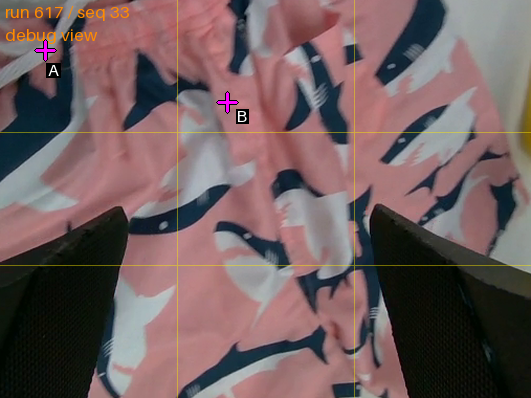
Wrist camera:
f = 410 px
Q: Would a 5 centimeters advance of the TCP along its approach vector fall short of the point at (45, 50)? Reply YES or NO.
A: YES
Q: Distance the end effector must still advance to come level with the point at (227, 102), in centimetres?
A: 10.0 centimeters
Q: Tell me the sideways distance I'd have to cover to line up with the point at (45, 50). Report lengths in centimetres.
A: left: 9.6 centimeters
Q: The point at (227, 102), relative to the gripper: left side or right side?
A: left
